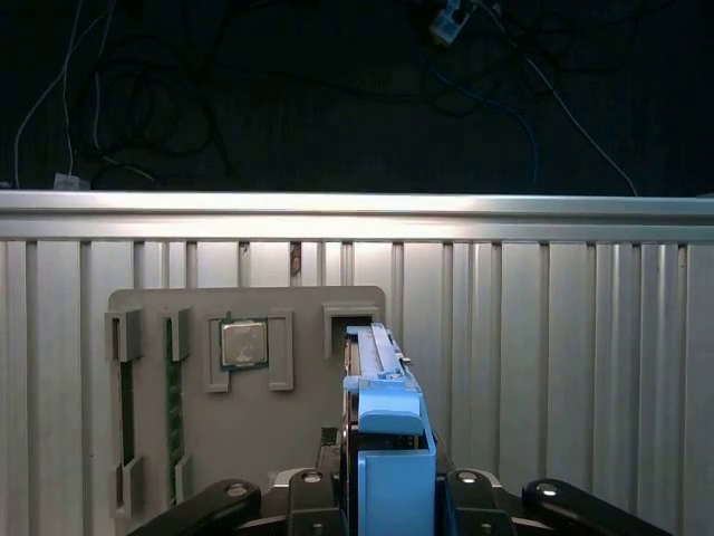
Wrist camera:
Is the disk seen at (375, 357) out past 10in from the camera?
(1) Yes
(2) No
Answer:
2
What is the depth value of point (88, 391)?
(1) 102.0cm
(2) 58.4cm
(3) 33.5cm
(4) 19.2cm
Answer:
3
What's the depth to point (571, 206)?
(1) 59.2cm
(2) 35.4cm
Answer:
2
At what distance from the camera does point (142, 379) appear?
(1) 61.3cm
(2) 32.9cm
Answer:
2
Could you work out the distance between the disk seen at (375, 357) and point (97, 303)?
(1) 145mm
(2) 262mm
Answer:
2
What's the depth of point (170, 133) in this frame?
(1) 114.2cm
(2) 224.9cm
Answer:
1
